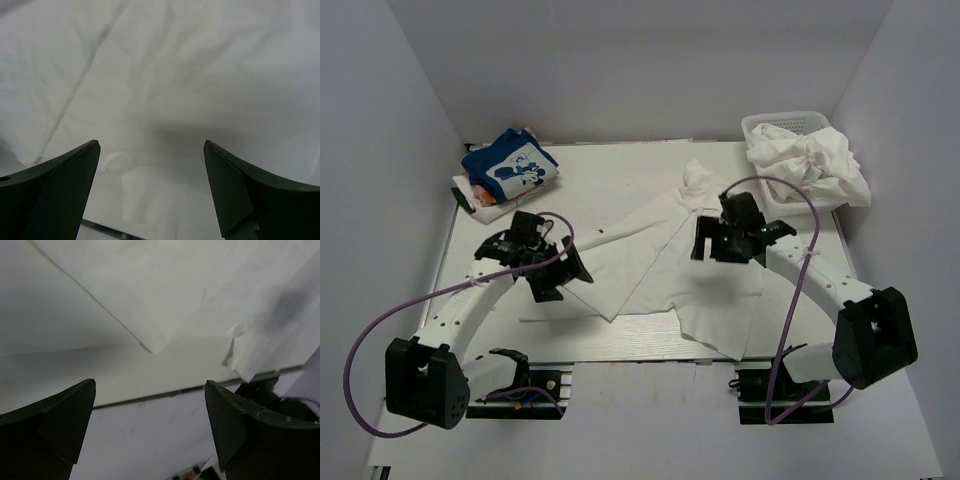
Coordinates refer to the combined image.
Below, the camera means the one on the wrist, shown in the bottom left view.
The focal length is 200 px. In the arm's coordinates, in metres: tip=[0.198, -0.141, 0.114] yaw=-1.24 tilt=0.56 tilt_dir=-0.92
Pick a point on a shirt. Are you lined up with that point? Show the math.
Shirt: pixel (175, 290)
Going straight down, the gripper lands at: (106, 326)
Error right in the image ≈ 0.086 m
Error up in the image ≈ 0.025 m
Image right, in the arm's axes = (cos(yaw), sin(yaw)) = (cos(-1.24), sin(-1.24)) = (0.325, -0.946)
Image up, in the arm's axes = (-sin(yaw), cos(yaw)) = (0.946, 0.325)
Move = error right · image right + error up · image up = 0.086 · (0.325, -0.946) + 0.025 · (0.946, 0.325) = (0.052, -0.073) m
Target = tip + move = (0.198, -0.141) + (0.052, -0.073) = (0.250, -0.214) m
Distance to move = √(0.052² + (-0.073)²) = 0.090 m
Lined up (within 0.02 m)? 0.090 ≥ 0.02, so no
